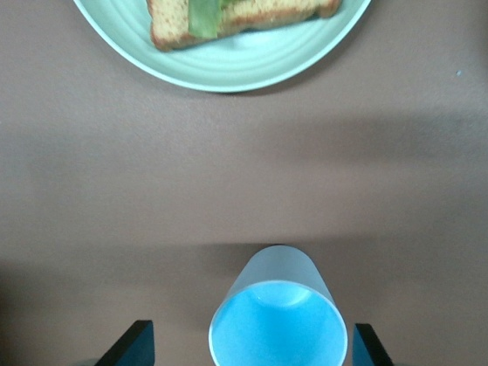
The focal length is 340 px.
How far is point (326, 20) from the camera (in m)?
0.208
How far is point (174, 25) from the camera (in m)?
0.200
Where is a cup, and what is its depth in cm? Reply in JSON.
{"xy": [278, 336], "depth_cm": 24.4}
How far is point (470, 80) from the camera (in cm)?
22.5
